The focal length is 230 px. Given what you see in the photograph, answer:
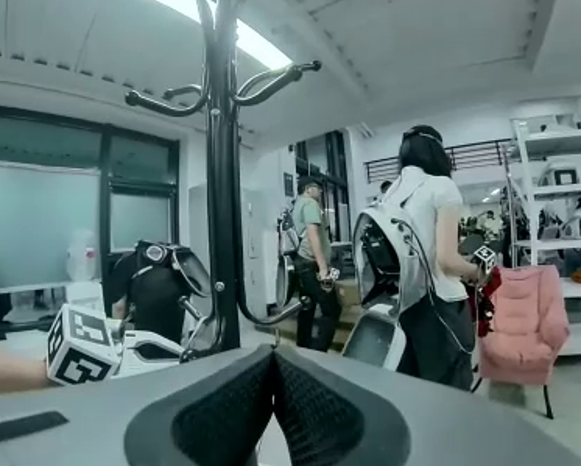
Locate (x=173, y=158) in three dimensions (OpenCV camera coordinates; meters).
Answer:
(-1.614, -1.047, 2.944)

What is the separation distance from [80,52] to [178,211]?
84.14 inches

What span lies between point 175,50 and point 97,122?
134.8 centimetres

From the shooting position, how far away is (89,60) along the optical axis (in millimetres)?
1448

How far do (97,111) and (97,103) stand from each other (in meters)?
0.131

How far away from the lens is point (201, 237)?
103.54 inches

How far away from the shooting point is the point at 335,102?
9.406 feet

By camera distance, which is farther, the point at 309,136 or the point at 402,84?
the point at 309,136

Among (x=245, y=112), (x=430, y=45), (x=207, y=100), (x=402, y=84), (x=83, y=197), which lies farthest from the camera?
(x=245, y=112)

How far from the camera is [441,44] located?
172.9 cm

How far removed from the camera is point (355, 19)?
1.541m

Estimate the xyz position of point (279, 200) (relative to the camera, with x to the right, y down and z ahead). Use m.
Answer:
(-0.198, -0.607, 4.319)

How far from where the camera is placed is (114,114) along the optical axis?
204.2 centimetres

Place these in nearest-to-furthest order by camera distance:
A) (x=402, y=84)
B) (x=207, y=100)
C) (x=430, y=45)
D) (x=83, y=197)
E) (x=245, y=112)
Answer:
(x=207, y=100)
(x=430, y=45)
(x=83, y=197)
(x=402, y=84)
(x=245, y=112)

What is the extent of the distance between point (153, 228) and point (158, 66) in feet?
6.218

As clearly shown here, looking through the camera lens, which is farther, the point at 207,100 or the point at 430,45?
the point at 430,45

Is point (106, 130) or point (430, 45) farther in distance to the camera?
point (106, 130)

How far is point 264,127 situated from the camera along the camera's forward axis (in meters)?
3.497

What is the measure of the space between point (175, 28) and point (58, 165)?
189.5cm

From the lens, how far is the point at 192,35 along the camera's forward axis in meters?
1.548

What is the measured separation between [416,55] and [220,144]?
273.4 cm

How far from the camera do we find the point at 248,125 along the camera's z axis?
11.151 ft

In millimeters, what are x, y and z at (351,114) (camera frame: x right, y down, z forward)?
(816, -1549, 2869)
